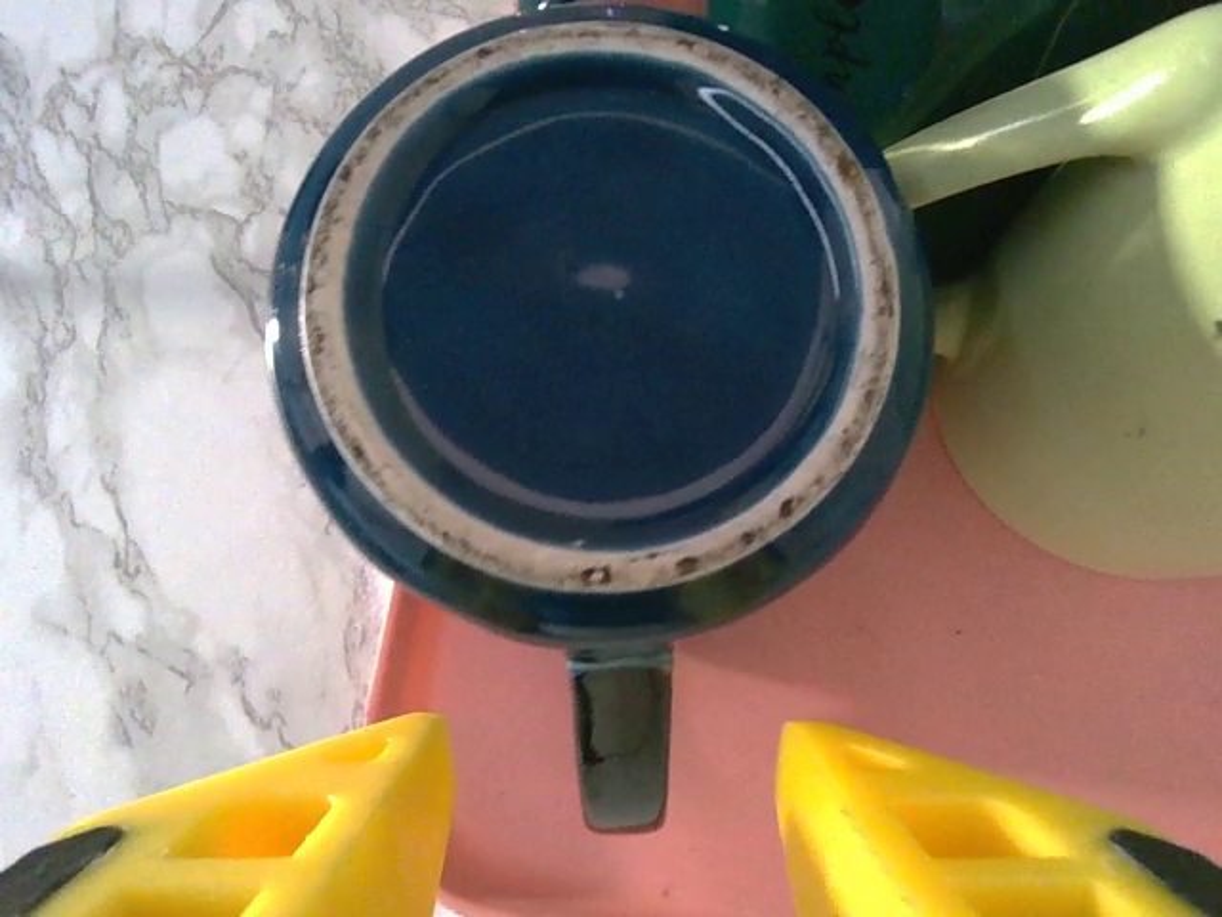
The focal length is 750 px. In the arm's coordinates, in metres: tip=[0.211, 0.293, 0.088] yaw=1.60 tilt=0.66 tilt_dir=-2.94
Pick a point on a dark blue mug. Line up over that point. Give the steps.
Dark blue mug: at (600, 333)
Where the gripper would land: (621, 748)
Error right in the image ≈ 0.000 m
Error up in the image ≈ 0.049 m
Image right, in the arm's axes = (cos(yaw), sin(yaw)) = (cos(1.60), sin(1.60)) = (-0.029, 1.000)
Image up, in the arm's axes = (-sin(yaw), cos(yaw)) = (-1.000, -0.029)
Move = error right × image right + error up × image up = 0.000 × (-0.029, 1.000) + 0.049 × (-1.000, -0.029) = (-0.049, -0.001) m
New position = tip + move = (0.211, 0.293) + (-0.049, -0.001) = (0.162, 0.292) m
Length of the move = √((-0.049)² + (-0.001)²) = 0.049 m
Lined up before the move (within 0.02 m)? 0.049 ≥ 0.02, so no
